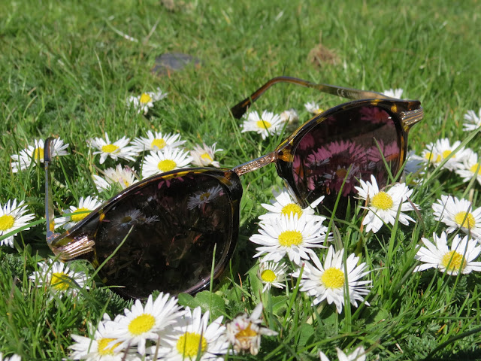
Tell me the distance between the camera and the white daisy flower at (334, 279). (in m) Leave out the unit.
0.22

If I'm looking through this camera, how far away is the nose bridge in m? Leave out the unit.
0.25

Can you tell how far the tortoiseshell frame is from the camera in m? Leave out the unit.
0.24

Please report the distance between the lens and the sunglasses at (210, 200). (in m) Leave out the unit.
0.24

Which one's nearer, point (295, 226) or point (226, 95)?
point (295, 226)

